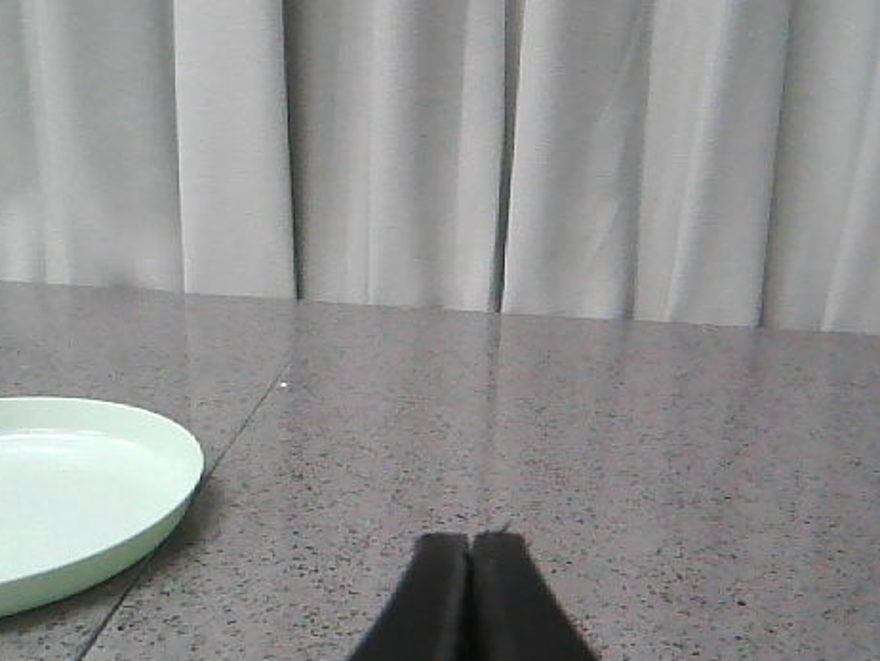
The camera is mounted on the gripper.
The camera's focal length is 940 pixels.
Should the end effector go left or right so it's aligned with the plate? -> Left
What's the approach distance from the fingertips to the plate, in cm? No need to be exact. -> Approx. 26 centimetres
